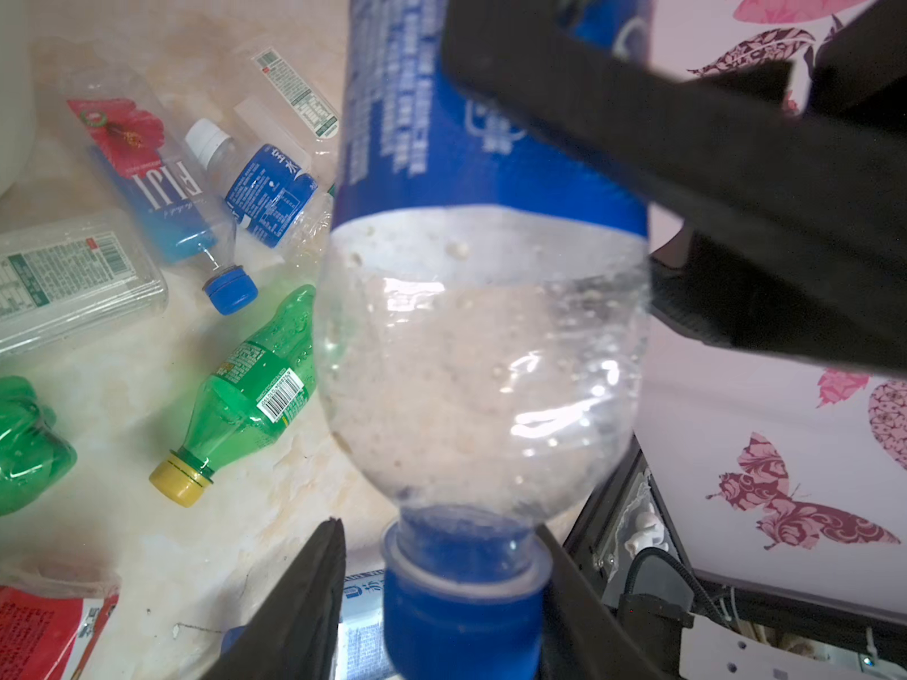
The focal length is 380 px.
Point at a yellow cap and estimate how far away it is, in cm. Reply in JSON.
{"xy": [180, 483], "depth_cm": 22.2}
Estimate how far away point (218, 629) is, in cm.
25.3
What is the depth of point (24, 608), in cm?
16.8
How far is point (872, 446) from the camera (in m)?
0.444
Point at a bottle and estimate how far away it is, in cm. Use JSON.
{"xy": [256, 392], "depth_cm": 24.3}
